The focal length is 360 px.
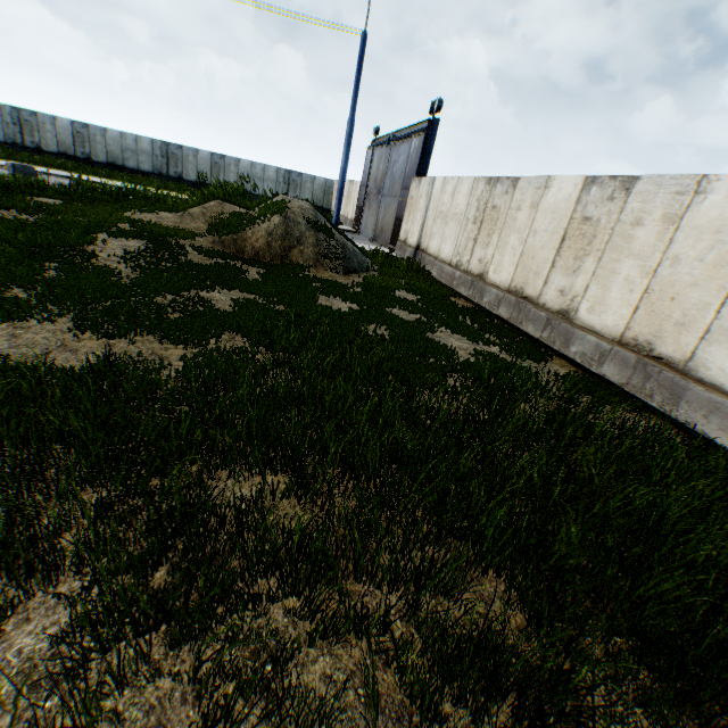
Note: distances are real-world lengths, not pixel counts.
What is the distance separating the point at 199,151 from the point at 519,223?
34.8 m

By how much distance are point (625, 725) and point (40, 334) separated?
655 cm

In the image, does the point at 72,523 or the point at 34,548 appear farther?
the point at 72,523

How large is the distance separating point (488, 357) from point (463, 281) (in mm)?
5993

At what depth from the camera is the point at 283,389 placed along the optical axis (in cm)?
421

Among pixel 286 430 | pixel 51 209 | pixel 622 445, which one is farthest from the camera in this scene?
pixel 51 209

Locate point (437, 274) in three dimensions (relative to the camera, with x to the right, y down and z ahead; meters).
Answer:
(2.86, -3.48, 14.19)

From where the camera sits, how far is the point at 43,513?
8.27 ft

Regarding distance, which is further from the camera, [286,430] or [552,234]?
[552,234]

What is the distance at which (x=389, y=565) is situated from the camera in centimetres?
245

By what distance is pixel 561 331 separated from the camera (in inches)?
324

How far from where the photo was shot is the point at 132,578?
2.25 meters

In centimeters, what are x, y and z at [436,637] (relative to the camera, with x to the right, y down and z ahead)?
(41, 154, 205)

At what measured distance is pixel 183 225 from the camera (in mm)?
10602

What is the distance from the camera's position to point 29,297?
506cm

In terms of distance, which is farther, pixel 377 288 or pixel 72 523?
pixel 377 288

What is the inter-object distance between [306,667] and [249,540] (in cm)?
85

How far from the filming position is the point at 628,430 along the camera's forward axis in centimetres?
515

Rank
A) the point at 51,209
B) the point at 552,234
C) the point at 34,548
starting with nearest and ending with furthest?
1. the point at 34,548
2. the point at 552,234
3. the point at 51,209

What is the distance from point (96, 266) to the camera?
655 centimetres

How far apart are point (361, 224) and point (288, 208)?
16.6 m

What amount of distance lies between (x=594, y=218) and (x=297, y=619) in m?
8.89

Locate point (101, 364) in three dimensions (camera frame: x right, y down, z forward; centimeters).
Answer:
(-285, 1, 395)
